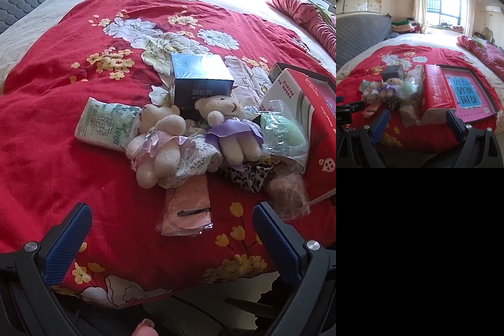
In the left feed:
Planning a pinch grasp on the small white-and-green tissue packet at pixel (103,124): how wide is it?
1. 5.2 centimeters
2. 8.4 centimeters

1

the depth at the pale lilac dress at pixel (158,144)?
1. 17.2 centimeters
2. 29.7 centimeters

1

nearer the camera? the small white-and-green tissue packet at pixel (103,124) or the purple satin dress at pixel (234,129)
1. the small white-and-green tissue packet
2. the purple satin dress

2

